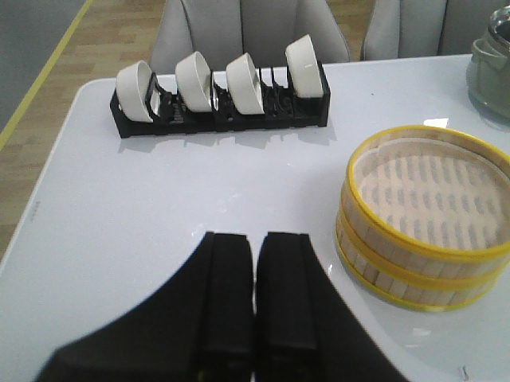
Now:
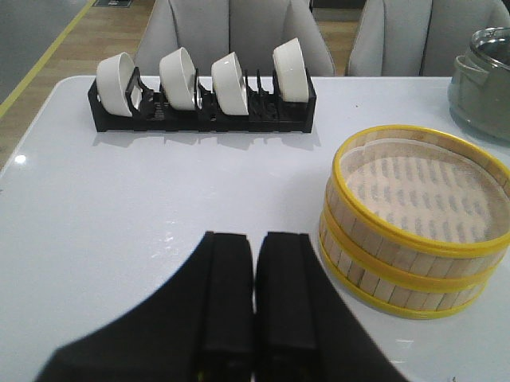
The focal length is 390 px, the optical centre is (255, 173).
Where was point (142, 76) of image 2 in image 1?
[159, 78]
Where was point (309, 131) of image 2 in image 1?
[325, 125]
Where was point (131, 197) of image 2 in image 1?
[158, 203]
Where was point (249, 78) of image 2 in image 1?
[263, 72]
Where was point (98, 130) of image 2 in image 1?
[122, 137]
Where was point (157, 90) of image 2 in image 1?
[174, 92]
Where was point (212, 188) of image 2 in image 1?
[232, 190]
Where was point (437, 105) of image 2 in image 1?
[455, 88]
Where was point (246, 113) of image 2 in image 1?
[262, 112]
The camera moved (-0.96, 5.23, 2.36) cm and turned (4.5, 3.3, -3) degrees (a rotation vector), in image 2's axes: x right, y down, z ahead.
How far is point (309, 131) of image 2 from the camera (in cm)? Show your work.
In image 1: (325, 125)
Lens distortion: small
Without the rotation = (325, 125) rotated by (-4.5, -3.3, 3) degrees = (303, 159)
Parallax in y = 159 - 131 = 28 px
Pixels from centre = 159 - 173 = -14 px
Depth = (focal length · move down - pixels from centre · move ahead) / parallax = (390 · 5.23 - (-14) · 2.36) / 28 = (2039.7 - (-33.04)) / 28 = 2072.74 / 28 = 74.0 cm
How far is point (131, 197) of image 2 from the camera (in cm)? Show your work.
In image 1: (158, 203)
Lens distortion: small
Without the rotation = (158, 203) rotated by (-4.5, -3.3, 3) degrees = (131, 229)
Parallax in y = 229 - 197 = 32 px
Pixels from centre = 229 - 173 = 56 px
Depth = (focal length · move down - pixels from centre · move ahead) / parallax = (390 · 5.23 - 56 · 2.36) / 32 = (2039.7 - 132.16) / 32 = 1907.54 / 32 = 59.6 cm
